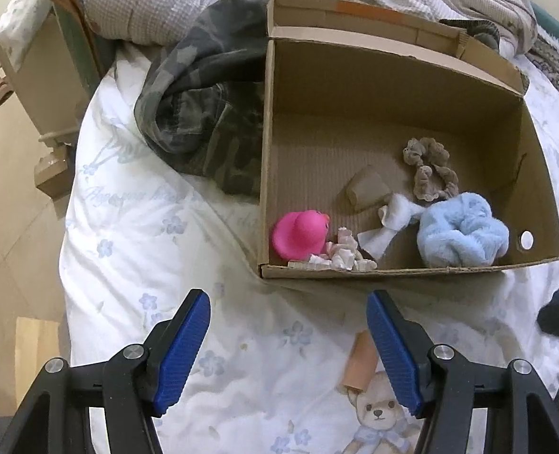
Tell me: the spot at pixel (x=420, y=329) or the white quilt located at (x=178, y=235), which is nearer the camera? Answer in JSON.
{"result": "spot at pixel (x=420, y=329)"}

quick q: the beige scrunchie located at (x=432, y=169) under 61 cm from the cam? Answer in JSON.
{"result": true}

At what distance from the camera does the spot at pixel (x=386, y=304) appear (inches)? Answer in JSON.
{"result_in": 4.0}

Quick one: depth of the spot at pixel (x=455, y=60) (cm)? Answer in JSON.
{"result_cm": 28.2}

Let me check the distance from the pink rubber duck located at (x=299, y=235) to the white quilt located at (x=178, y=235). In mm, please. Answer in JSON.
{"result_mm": 110}

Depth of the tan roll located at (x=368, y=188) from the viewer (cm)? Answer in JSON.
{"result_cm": 26.7}

